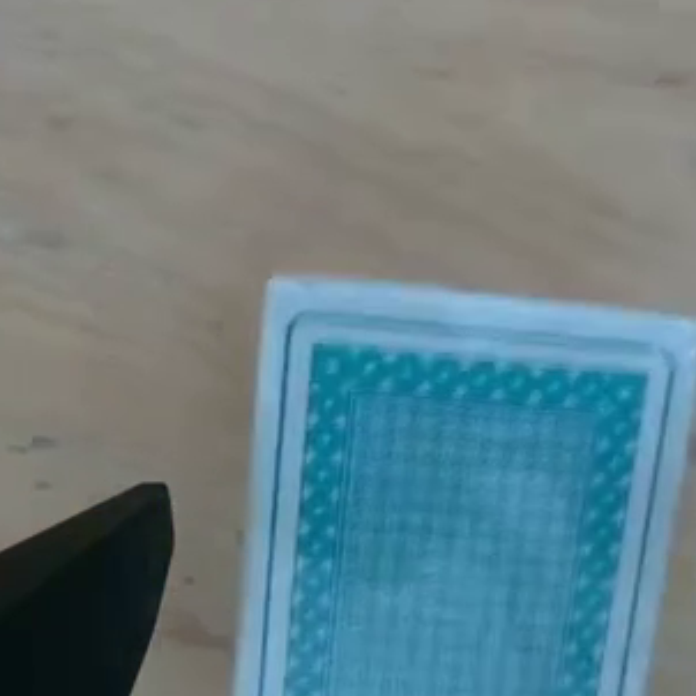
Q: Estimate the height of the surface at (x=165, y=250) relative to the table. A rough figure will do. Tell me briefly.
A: The surface at (x=165, y=250) is 0 cm above the table.
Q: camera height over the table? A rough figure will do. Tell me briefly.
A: The lens's height over the table is 13 cm.
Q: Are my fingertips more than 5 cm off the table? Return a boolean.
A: false
